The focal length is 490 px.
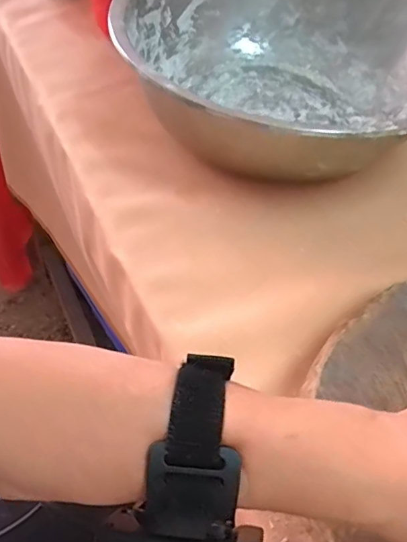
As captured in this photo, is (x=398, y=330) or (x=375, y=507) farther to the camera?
(x=398, y=330)

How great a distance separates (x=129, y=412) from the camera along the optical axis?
0.628 ft

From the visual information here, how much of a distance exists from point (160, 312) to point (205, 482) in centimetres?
20.8

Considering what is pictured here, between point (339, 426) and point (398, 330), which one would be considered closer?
point (339, 426)

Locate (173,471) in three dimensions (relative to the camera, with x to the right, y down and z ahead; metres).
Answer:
(-0.012, 0.077, 0.184)

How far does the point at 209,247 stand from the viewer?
426mm

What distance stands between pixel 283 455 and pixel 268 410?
0.75 inches

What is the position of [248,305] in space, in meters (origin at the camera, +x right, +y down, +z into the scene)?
(0.035, 0.028, 0.396)

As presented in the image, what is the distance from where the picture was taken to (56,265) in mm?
1213

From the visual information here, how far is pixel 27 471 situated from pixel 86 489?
2.5cm

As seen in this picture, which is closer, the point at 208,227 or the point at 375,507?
the point at 375,507

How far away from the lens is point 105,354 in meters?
0.214

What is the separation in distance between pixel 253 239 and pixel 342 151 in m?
0.108

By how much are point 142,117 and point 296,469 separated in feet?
1.452

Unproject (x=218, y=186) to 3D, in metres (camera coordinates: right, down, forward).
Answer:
(0.012, -0.081, 0.475)

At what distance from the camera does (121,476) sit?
7.40 inches

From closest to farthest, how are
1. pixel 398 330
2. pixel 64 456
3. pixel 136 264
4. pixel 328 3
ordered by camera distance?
pixel 64 456, pixel 398 330, pixel 136 264, pixel 328 3

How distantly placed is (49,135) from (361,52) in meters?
0.379

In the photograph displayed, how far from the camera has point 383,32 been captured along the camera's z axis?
0.588 metres

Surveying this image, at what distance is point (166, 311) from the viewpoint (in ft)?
1.263

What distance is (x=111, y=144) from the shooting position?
50.4 cm

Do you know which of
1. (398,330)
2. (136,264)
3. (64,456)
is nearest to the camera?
(64,456)

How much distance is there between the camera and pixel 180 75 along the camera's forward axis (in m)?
0.590
